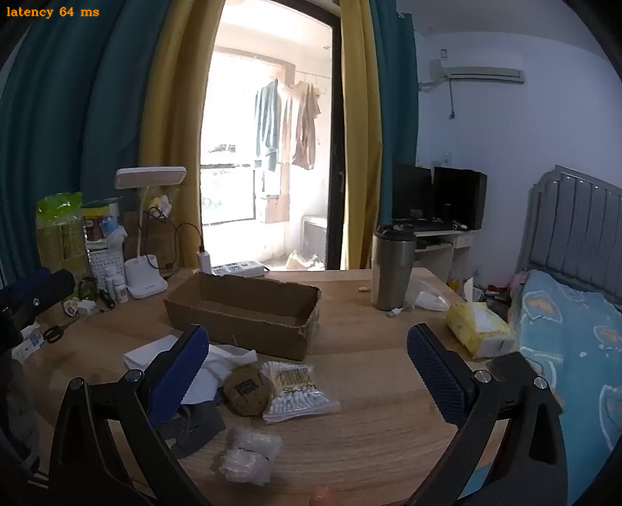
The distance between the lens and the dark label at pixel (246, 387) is 24.4 centimeters.
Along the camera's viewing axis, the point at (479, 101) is 135.9 centimeters out.
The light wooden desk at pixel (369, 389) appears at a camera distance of 27.3 centimeters.
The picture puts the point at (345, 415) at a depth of 23.6 centimeters.
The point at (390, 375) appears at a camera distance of 29.5 centimeters.
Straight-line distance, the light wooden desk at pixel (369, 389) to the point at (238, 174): 206.5 centimeters.
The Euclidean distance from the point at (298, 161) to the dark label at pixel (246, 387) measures 175.0 centimeters.
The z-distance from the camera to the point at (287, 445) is 19.6 centimeters.
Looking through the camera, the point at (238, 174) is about 200.1 centimeters away.
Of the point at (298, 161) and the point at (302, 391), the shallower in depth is the point at (302, 391).
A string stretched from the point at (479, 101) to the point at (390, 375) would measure 230.4 centimeters.
